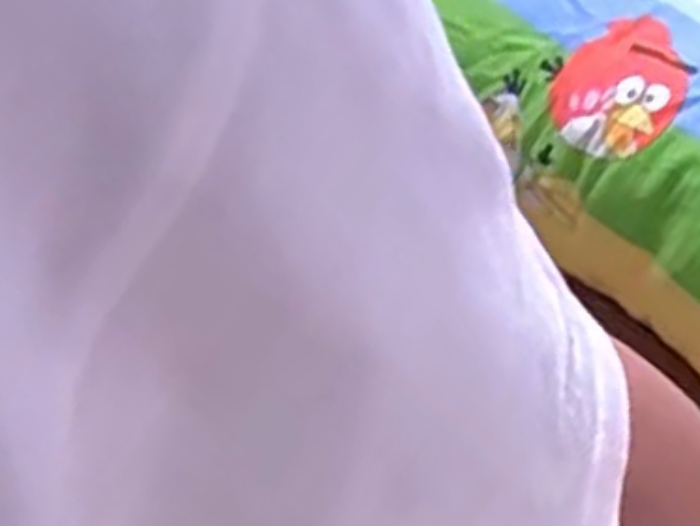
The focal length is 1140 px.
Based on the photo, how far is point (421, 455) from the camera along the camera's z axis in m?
0.19

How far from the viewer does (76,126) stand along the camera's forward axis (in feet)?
0.39

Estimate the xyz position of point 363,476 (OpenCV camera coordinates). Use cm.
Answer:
(0.2, 3.5, 18.3)

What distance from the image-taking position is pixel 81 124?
11.9 cm

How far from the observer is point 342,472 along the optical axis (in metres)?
0.18

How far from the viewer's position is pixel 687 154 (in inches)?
31.33

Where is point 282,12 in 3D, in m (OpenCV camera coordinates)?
(-0.007, -0.028, 0.132)

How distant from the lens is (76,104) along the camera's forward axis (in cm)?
11.8

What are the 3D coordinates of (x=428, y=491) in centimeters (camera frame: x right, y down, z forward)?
(1.4, 4.0, 19.9)

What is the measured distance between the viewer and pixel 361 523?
191mm

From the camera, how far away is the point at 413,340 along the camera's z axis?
0.17 m

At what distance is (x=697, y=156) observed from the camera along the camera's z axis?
789mm
